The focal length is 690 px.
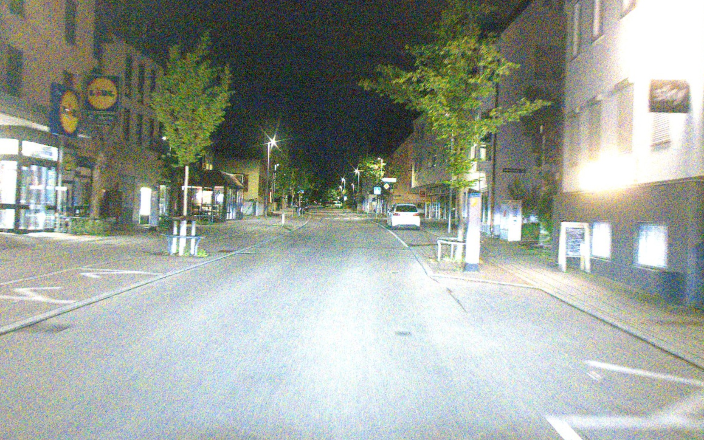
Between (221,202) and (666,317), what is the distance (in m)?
48.6

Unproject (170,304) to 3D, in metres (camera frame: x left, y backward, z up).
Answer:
(2.81, -10.68, -1.24)

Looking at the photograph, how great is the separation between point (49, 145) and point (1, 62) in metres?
2.88

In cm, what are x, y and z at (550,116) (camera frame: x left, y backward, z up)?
(-810, -2771, 401)

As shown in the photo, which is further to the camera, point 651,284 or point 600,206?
point 600,206

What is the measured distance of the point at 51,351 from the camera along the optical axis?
734 cm

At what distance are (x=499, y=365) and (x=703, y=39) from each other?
7.33m

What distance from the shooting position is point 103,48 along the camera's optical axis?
33.4 meters

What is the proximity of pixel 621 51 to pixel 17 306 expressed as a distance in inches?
503

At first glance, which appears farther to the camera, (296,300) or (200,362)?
(296,300)

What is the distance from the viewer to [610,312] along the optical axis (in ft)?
33.1

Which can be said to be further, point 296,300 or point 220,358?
point 296,300

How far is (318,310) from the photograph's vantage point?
10.4m

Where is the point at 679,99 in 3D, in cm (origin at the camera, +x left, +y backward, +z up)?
(-549, -1134, 192)

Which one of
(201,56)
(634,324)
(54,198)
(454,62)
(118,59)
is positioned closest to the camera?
(634,324)

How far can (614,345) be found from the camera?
792cm

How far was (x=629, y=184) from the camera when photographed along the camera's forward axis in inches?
563

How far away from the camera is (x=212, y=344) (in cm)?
774

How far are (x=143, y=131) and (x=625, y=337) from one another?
3453 centimetres

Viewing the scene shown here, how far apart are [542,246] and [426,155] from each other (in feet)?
126

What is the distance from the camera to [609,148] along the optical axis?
1572 cm

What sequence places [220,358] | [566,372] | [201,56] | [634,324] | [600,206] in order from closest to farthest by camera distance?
[566,372]
[220,358]
[634,324]
[600,206]
[201,56]

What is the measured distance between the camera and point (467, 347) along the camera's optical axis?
777 cm
